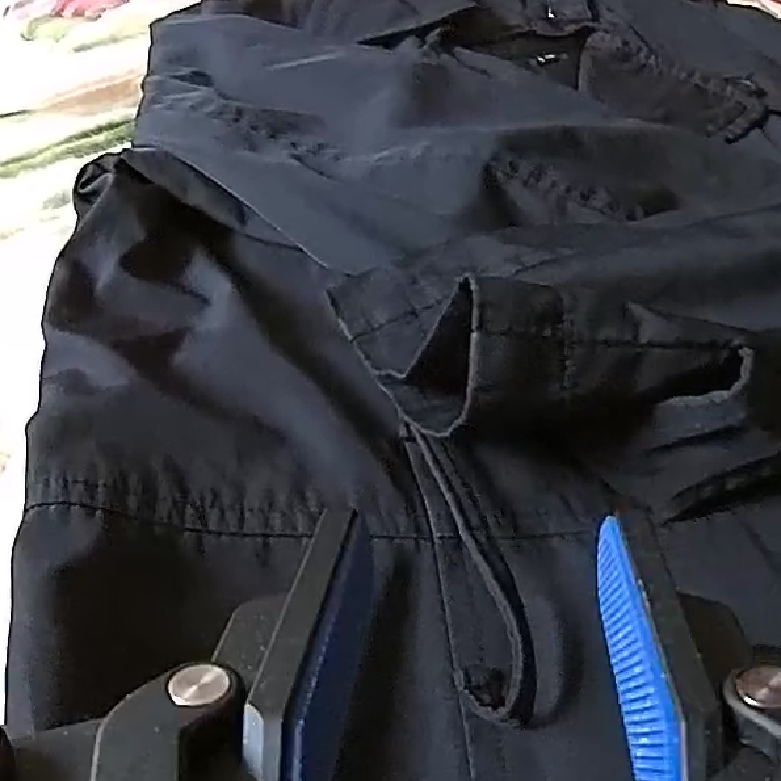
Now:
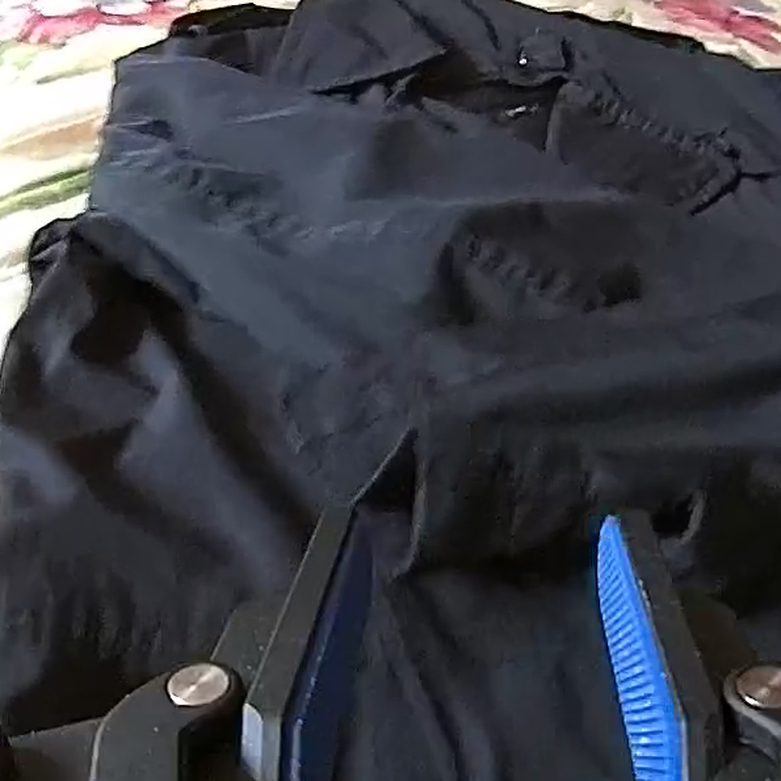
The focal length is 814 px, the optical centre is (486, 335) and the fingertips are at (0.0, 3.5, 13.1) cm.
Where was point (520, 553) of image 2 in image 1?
[574, 405]
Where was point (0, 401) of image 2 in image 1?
[51, 312]
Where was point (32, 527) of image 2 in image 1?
[84, 415]
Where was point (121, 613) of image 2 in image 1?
[176, 493]
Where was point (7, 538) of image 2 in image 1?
[58, 428]
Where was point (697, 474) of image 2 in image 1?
[744, 337]
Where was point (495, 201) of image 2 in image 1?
[531, 126]
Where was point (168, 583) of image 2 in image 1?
[226, 464]
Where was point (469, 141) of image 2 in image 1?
[502, 82]
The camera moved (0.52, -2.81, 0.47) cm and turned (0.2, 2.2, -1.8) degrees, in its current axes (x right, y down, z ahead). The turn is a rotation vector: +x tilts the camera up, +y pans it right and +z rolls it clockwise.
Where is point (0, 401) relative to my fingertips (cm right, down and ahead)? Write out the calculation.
Same point in image 1: (51, 312)
Lens distortion: too large to triangulate
Depth ≈ 19.5 cm
Right of the camera ≈ -13.4 cm
Down from the camera ≈ 1.8 cm
From the fingertips = (right, down, depth) − fingertips = (-13.4, 1.8, 19.5) − (0.0, 3.5, 13.1) = (-13.4, -1.7, 6.4) cm
Between the fingers? no
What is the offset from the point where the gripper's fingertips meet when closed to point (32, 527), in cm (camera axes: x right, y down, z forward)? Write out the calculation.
Same point in image 1: (84, 415)
Lens distortion: too large to triangulate
Depth ≈ 16.3 cm
Right of the camera ≈ -10.5 cm
Down from the camera ≈ 4.4 cm
From the fingertips = (right, down, depth) − fingertips = (-10.5, 4.4, 16.3) − (0.0, 3.5, 13.1) = (-10.5, 0.9, 3.2) cm
Between the fingers? no
